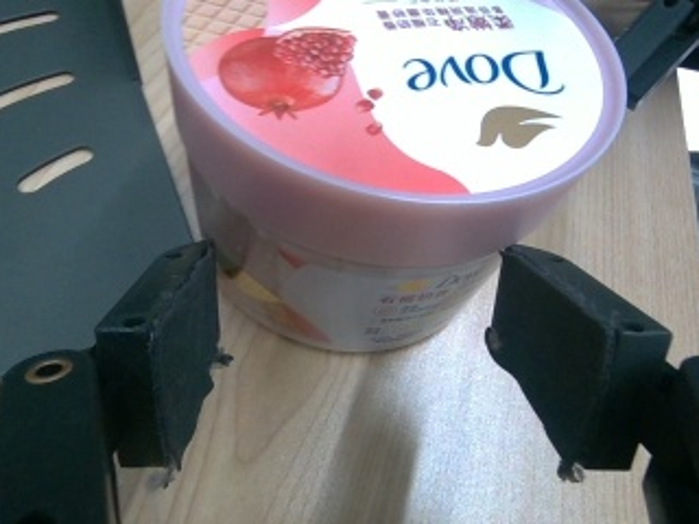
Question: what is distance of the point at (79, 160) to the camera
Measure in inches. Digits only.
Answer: 6.0

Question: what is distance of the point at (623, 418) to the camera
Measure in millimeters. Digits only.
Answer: 71

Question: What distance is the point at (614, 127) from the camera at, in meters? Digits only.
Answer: 0.095

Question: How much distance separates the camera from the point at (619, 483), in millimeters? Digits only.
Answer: 129

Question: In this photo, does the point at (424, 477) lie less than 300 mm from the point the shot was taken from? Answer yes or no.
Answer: Yes

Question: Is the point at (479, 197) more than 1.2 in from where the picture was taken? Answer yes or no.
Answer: Yes

